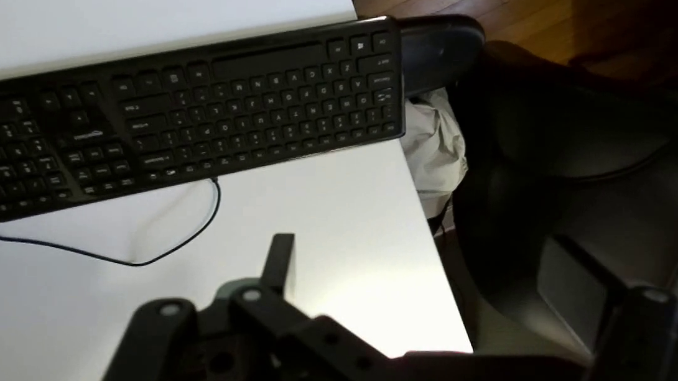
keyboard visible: yes
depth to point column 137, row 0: 0.42m
